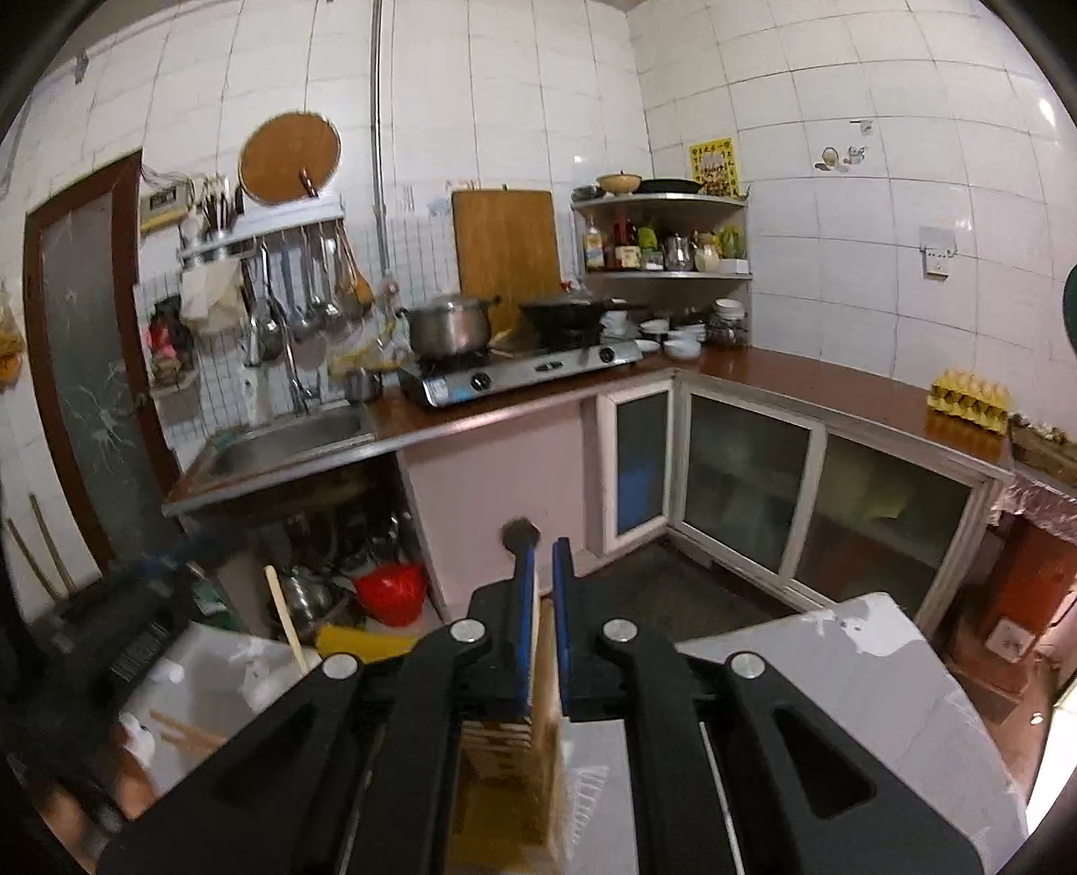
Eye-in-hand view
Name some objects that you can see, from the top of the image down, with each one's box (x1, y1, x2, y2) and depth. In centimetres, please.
1. round wooden cutting board: [238, 112, 341, 205]; 93.1 cm
2. metal ladle: [301, 227, 324, 330]; 115.4 cm
3. metal ladle: [318, 228, 348, 335]; 119.6 cm
4. metal ladle: [281, 234, 320, 343]; 111.1 cm
5. glass jar: [694, 234, 722, 273]; 144.8 cm
6. metal ladle: [251, 244, 283, 363]; 103.9 cm
7. silver cooking pot: [396, 295, 500, 359]; 109.3 cm
8. black wok: [518, 295, 646, 339]; 125.8 cm
9. glass jar: [706, 299, 749, 349]; 156.1 cm
10. gas stove: [398, 339, 642, 408]; 100.8 cm
11. white bowl: [663, 339, 701, 360]; 142.2 cm
12. stainless steel sink: [203, 406, 374, 479]; 98.4 cm

